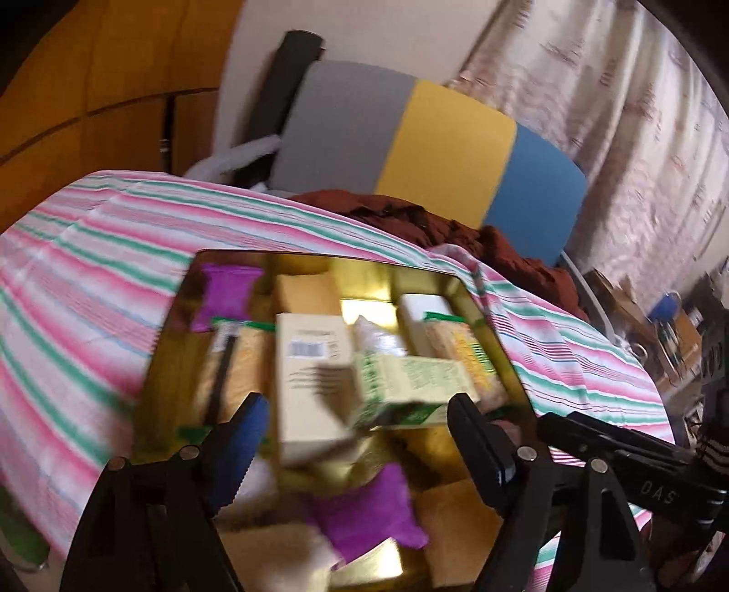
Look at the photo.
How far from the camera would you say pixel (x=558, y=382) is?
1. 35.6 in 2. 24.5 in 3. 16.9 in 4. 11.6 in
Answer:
4.
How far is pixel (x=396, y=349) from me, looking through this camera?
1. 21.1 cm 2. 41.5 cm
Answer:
1.
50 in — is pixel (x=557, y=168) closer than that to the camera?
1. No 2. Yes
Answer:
2.
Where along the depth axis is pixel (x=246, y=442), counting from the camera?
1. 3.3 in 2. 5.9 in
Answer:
1.
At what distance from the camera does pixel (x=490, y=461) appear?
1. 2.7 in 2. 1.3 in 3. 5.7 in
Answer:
1.
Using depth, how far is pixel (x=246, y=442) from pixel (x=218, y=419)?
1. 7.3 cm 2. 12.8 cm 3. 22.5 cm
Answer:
1.
